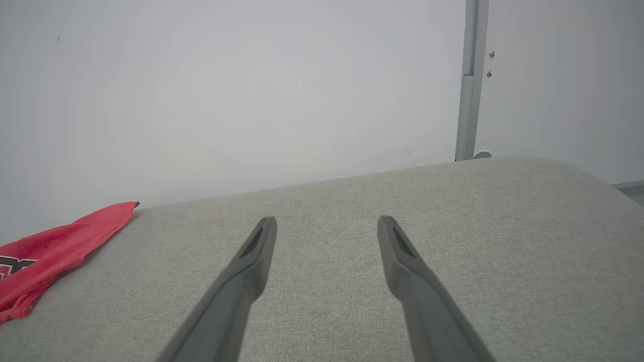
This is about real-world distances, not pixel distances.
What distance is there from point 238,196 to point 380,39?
380 millimetres

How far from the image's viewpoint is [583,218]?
0.242 meters

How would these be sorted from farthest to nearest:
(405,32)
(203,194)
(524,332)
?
(203,194), (405,32), (524,332)

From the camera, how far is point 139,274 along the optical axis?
0.322 m

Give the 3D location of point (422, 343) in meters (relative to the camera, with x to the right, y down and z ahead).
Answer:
(0.027, 0.043, 0.064)

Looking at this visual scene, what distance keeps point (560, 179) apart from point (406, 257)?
0.348 m

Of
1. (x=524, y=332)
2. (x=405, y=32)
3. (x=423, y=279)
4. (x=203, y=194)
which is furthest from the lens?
(x=203, y=194)

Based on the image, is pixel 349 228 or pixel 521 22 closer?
pixel 349 228

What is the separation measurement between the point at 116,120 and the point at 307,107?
1.400ft

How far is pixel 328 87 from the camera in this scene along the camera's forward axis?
484mm

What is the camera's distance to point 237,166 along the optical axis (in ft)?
1.906

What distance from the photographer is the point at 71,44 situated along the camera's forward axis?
46.1cm

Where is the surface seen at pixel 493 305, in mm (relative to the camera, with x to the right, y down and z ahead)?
(139, 101, 194)

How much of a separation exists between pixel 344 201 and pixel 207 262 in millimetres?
193

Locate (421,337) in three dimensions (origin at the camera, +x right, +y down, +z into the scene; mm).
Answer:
(27, 42, 65)

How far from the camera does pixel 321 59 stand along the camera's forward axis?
0.461 m

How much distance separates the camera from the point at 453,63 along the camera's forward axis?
45.5 cm

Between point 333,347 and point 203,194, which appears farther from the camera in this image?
point 203,194

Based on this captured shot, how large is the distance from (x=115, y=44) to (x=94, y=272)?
0.417 m

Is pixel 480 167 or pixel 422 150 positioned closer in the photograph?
pixel 480 167

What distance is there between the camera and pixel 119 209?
1.666 ft

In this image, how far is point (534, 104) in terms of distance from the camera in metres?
0.515

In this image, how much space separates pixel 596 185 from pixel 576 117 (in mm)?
368
